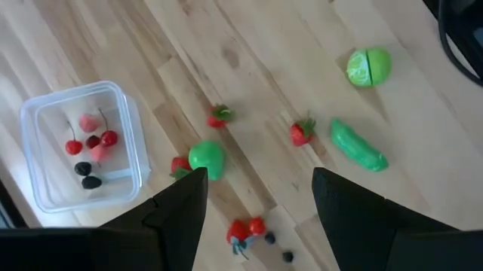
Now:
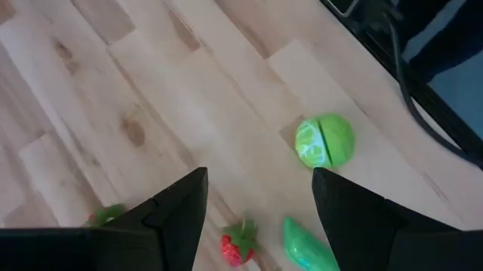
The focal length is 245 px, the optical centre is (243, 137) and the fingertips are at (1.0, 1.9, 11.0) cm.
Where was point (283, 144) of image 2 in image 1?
[337, 68]
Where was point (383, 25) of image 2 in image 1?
out of view
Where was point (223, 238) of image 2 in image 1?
[292, 126]
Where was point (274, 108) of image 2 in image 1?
[333, 42]
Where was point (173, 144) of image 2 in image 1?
[259, 67]
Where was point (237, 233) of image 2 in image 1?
[302, 124]
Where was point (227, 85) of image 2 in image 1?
[299, 24]
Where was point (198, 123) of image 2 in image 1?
[276, 53]
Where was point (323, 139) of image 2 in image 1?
[368, 64]
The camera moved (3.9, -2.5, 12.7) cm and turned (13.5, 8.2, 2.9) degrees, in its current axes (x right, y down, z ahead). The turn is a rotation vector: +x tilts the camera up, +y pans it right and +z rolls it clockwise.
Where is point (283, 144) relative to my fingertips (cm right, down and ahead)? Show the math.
Same point in image 1: (337, 68)
Lens distortion: small, but the shift is too small to rely on once the turn is undone
Depth: about 25.0 cm
Right of the camera = (x - centre x) * depth / focal length = (283 - 243) * 25.0 / 245 = 4.1 cm
Down from the camera = (y - centre y) * depth / focal length = (144 - 137) * 25.0 / 245 = 0.7 cm
From the fingertips = (right, down, depth) - fingertips = (4.1, 0.7, 25.0) - (1.0, 1.9, 11.0) = (3.1, -1.2, 14.0) cm
If I closed now, would that point be between the fingertips? no
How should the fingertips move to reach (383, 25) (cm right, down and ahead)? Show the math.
Same point in image 1: out of view, so can't triangulate
Depth: about 27.2 cm
Right of the camera: about 15.8 cm
Down from the camera: about -12.6 cm
From the fingertips = (right, down, depth) - fingertips = (15.8, -12.6, 27.2) - (1.0, 1.9, 11.0) = (14.8, -14.5, 16.2) cm
If I closed now, would that point be between the fingertips? no
